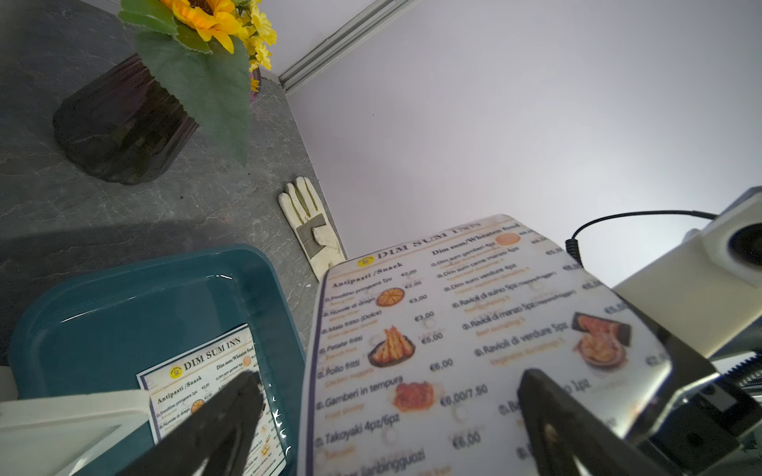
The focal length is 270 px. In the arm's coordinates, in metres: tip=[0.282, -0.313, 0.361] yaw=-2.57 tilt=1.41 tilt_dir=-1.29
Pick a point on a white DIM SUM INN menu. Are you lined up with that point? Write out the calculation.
White DIM SUM INN menu: pixel (469, 304)
Spot straight below the gripper: (28, 458)
Gap right in the image ≈ 0.032 m
Gap up in the image ≈ 0.038 m
Image right, in the arm's axes = (cos(yaw), sin(yaw)) = (cos(-2.57), sin(-2.57)) = (-0.841, -0.541)
Image up, in the arm's axes = (-sin(yaw), cos(yaw)) = (0.541, -0.841)
Move = gap right · image right + gap up · image up = 0.032 · (-0.841, -0.541) + 0.038 · (0.541, -0.841) = (-0.006, -0.049) m
New position = tip + move = (0.282, -0.313) + (-0.006, -0.049) = (0.276, -0.362) m
Length of the move = √((-0.006)² + (-0.049)²) = 0.049 m
Lined up (within 0.02 m)? 0.049 ≥ 0.02, so no
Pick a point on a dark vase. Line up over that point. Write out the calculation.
Dark vase: pixel (123, 126)
Spot straight below the gripper: (28, 458)
Gap right in the image ≈ -0.119 m (measured parallel to the ground, though from here the point appears right of the landing spot)
Gap up in the image ≈ 0.242 m
Image right, in the arm's axes = (cos(yaw), sin(yaw)) = (cos(-2.57), sin(-2.57)) = (-0.841, -0.541)
Image up, in the arm's axes = (-sin(yaw), cos(yaw)) = (0.541, -0.841)
Move = gap right · image right + gap up · image up = -0.119 · (-0.841, -0.541) + 0.242 · (0.541, -0.841) = (0.231, -0.139) m
New position = tip + move = (0.282, -0.313) + (0.231, -0.139) = (0.513, -0.452) m
Length of the move = √(0.231² + (-0.139)²) = 0.270 m
Lined up before the move (within 0.02 m)? 0.270 ≥ 0.02, so no
